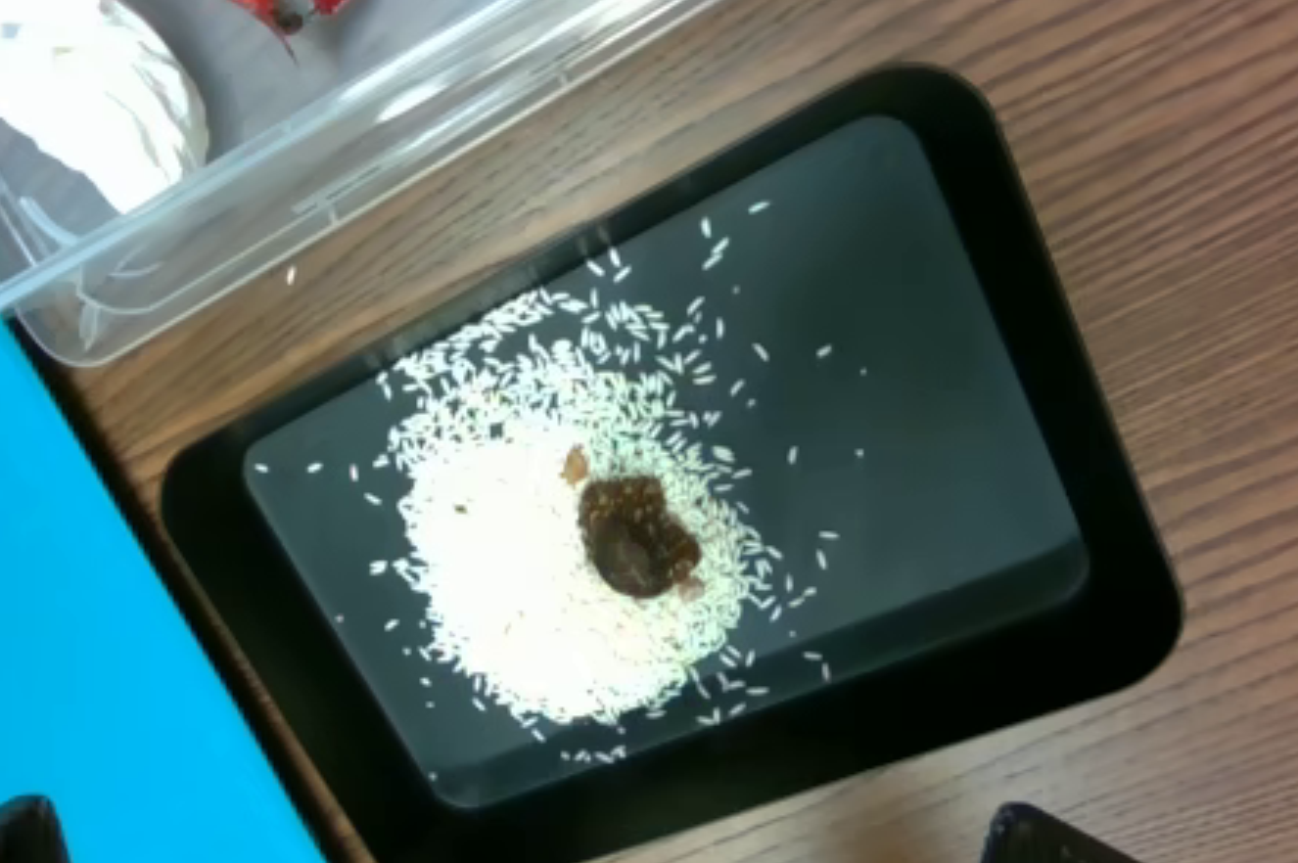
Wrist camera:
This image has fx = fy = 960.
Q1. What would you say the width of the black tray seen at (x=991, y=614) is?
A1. Roughly 19.6 cm.

